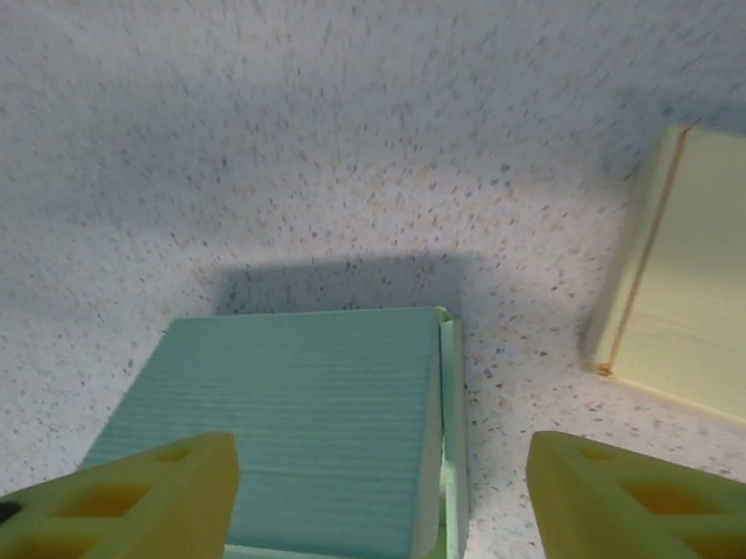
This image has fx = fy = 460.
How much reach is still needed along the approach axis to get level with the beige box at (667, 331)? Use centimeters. 7.7 centimeters
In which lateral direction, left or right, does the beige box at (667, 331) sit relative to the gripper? right
